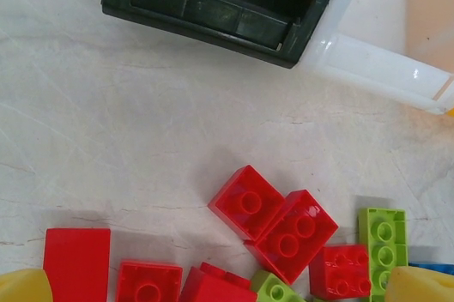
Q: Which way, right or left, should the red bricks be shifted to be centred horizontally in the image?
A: Right
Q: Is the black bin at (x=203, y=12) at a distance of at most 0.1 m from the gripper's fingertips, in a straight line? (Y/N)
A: N
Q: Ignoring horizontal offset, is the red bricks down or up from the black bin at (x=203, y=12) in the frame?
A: Down
